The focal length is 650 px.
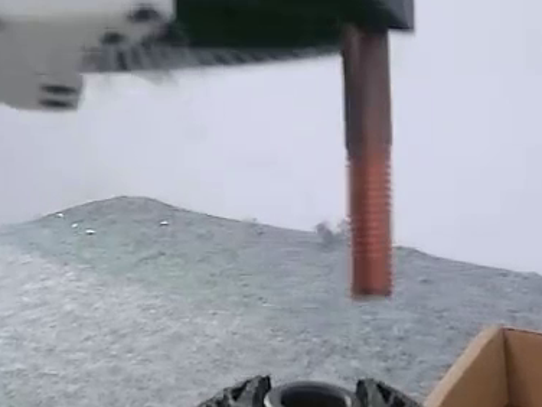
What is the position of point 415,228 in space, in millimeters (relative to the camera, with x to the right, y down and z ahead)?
(111, 19, 490)

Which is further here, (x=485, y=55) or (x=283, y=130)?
(x=283, y=130)

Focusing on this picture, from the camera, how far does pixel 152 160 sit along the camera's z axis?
68.7 centimetres

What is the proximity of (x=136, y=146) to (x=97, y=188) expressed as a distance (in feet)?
0.310

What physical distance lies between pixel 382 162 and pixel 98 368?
0.903 ft

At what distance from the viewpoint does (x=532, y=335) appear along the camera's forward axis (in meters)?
0.258

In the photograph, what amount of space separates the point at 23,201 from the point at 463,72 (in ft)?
2.064

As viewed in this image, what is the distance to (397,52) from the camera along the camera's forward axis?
0.473 m

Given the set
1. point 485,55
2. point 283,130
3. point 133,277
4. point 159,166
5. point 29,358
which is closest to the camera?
point 29,358

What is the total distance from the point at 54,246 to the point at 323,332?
296 millimetres

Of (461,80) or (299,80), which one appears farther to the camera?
(299,80)

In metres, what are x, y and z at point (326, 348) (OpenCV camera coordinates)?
(0.030, 0.079, 0.347)

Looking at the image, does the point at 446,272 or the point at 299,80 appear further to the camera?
the point at 299,80

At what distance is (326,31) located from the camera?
0.117 meters

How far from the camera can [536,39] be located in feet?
1.323

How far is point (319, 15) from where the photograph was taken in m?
0.104

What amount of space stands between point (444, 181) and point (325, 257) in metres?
0.107

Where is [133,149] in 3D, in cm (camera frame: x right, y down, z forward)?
(-14.0, -5.5, 70.3)

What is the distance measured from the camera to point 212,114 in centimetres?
61.3

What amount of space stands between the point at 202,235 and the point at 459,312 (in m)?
0.262

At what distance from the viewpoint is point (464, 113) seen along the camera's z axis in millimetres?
445

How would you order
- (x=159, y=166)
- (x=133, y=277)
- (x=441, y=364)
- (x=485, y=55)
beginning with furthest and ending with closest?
1. (x=159, y=166)
2. (x=133, y=277)
3. (x=485, y=55)
4. (x=441, y=364)

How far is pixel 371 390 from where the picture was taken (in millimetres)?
116
